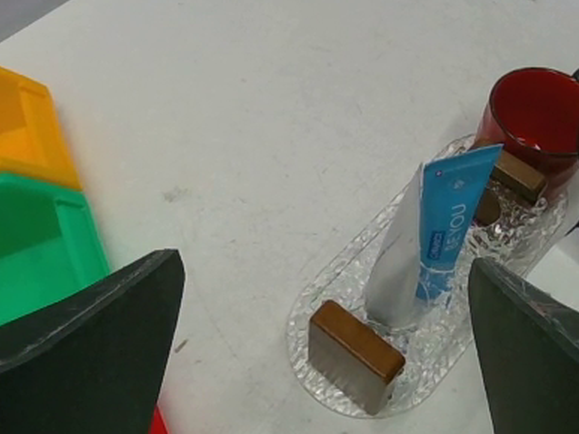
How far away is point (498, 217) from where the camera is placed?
1.421ft

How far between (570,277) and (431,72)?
0.318 meters

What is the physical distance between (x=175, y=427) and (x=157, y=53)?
0.356 metres

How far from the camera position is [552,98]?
0.456 metres

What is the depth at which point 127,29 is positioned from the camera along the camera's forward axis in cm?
60.2

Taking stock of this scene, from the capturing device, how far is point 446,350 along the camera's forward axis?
1.366ft

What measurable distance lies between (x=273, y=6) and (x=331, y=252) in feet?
0.984

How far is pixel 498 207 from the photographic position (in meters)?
0.424

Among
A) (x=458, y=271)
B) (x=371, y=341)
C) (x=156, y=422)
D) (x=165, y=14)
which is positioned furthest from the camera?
(x=165, y=14)

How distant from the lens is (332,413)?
0.397 meters

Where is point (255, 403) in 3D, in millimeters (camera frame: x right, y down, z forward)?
(-22, 125, 402)

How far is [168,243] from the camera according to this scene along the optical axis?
18.47 inches

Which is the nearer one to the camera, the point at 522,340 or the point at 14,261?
the point at 522,340

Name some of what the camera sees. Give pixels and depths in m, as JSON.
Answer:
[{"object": "silver toothpaste tube", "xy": [395, 268], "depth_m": 0.306}, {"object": "blue toothpaste tube", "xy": [448, 225], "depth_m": 0.339}, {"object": "brown block", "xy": [353, 355], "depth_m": 0.333}]

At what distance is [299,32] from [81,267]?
329mm

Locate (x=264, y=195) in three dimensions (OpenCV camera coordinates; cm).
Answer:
(-2.0, -1.8, 49.2)

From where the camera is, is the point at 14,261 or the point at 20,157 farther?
the point at 20,157

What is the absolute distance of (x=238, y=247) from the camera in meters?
0.466
